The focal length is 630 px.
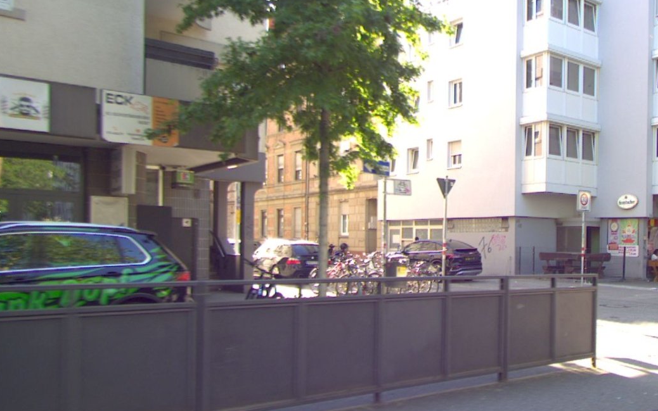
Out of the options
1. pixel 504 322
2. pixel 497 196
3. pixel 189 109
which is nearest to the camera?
pixel 504 322

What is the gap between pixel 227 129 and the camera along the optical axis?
996cm

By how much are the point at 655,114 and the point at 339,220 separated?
60.3ft

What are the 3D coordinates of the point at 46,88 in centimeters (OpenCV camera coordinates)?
(-419, -167, 1035)

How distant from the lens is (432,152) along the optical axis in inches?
1171

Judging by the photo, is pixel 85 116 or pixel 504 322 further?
pixel 85 116

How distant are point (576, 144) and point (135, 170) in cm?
1879

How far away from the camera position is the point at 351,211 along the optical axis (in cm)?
3547

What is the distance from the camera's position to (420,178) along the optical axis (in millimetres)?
30029

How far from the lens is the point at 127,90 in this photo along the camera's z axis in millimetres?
11112

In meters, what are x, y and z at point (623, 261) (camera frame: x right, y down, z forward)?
(12.27, 2.20, 24.75)

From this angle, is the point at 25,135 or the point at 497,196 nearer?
the point at 25,135

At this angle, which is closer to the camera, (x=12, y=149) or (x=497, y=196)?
(x=12, y=149)

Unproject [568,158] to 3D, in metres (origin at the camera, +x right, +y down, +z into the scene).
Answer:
(9.80, -1.90, 24.79)

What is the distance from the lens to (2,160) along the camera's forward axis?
45.2 ft

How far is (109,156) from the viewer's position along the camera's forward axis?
12.5 m

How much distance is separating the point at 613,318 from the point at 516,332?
7.19 meters

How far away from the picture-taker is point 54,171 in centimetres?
1427

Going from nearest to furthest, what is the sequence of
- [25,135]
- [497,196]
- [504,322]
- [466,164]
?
1. [504,322]
2. [25,135]
3. [497,196]
4. [466,164]

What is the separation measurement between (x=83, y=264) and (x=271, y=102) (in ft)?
11.2

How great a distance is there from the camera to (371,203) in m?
34.6

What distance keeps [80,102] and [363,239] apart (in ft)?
80.8

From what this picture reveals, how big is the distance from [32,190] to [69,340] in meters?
9.20
